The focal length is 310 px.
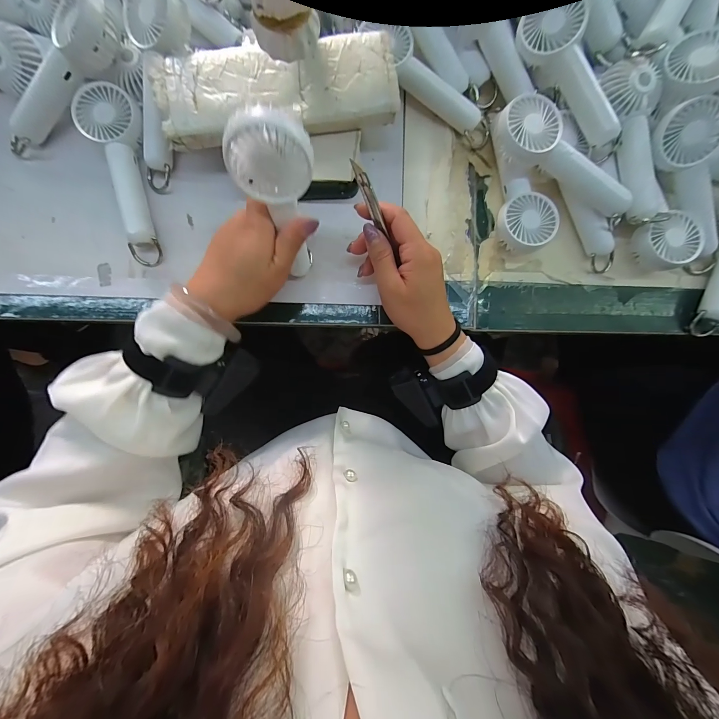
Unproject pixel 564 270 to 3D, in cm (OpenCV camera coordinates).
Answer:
(22.1, -9.6, 33.2)

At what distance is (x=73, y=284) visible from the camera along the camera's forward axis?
12.36 inches

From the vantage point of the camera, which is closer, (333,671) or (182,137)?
(333,671)

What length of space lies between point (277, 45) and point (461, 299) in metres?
0.26

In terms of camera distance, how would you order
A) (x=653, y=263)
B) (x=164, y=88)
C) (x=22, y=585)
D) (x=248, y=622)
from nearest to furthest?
(x=248, y=622) → (x=22, y=585) → (x=164, y=88) → (x=653, y=263)

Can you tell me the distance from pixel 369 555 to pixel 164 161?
0.39m

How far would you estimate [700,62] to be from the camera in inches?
10.95

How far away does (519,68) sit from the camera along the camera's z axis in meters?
0.31

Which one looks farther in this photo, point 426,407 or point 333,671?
point 426,407

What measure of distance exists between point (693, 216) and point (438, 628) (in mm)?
443

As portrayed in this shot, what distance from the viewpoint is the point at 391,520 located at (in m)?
0.21

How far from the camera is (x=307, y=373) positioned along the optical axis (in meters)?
0.48

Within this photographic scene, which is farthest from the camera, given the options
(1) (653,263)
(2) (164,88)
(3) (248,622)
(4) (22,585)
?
(1) (653,263)

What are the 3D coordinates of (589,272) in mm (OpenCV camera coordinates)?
(250, -94, 335)

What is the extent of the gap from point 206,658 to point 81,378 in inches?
9.11

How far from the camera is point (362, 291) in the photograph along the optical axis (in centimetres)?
32.7

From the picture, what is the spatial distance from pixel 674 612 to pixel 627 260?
5.092ft

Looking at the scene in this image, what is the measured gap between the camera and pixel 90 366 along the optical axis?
0.824 ft

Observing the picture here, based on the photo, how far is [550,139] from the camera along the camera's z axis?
0.921 feet

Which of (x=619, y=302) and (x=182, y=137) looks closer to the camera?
(x=182, y=137)

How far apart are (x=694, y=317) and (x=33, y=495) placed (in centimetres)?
62.6

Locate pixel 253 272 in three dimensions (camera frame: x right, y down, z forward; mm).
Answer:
(-84, -69, 247)

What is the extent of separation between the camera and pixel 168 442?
26.7 cm
